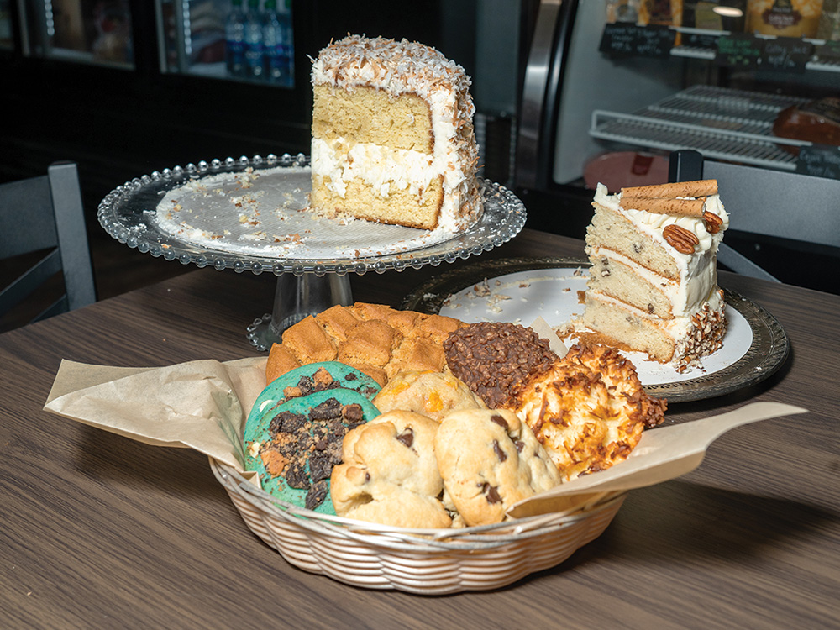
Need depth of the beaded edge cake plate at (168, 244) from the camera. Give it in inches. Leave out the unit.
38.6

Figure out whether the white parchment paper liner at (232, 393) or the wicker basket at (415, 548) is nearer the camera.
wicker basket

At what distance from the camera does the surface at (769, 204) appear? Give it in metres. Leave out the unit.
1.315

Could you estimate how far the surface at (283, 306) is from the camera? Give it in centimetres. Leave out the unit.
108.0

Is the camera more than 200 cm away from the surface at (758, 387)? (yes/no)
no

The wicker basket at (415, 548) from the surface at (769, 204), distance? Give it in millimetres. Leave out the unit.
738

